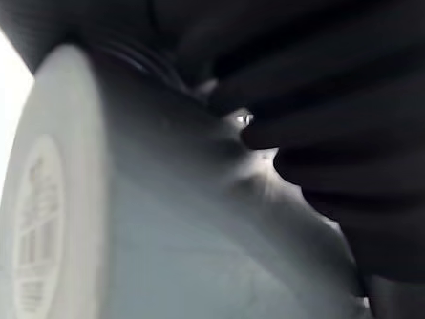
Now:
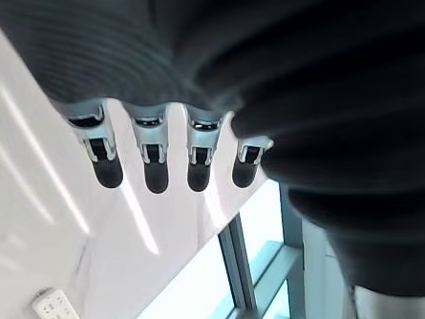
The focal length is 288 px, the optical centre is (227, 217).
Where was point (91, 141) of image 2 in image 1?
moved
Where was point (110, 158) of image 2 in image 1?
moved
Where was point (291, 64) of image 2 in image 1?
on the gripper
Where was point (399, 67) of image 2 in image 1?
on the gripper
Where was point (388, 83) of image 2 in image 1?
on the gripper
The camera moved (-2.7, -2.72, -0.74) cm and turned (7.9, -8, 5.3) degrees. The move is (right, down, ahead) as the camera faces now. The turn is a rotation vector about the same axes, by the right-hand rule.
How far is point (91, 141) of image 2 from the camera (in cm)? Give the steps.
Match in image 1: it moved, so can't triangulate
Estimated depth ~ 17.0 cm
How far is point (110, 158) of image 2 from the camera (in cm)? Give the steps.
Match in image 1: it moved, so can't triangulate
Estimated depth ~ 17.9 cm
